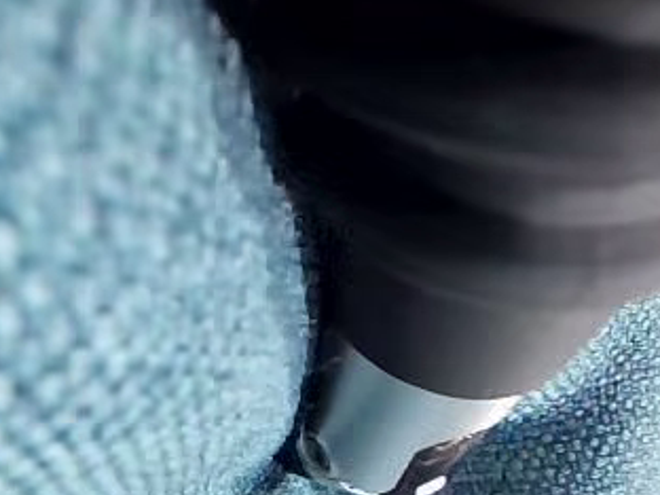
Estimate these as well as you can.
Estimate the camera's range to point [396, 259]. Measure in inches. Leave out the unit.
3
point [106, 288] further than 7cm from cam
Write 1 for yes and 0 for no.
0
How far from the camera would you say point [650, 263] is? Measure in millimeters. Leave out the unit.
69
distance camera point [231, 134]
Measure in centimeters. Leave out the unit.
6
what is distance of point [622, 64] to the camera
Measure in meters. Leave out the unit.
0.05
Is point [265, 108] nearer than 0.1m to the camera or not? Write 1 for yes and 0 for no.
1
